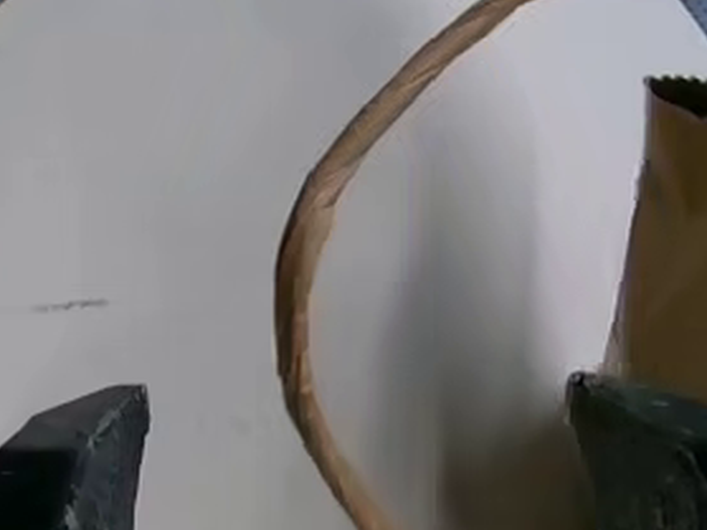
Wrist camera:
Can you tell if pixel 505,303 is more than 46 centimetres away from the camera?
no
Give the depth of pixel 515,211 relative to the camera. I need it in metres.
Maybe 0.332 metres.
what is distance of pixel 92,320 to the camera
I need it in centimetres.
It's roughly 16.5 centimetres from the lens.
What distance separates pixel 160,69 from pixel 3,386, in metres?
0.091 metres or so.
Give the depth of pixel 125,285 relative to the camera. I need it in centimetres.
Depth: 17.6 centimetres.
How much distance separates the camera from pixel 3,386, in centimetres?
The camera is 14.4 centimetres from pixel 3,386.
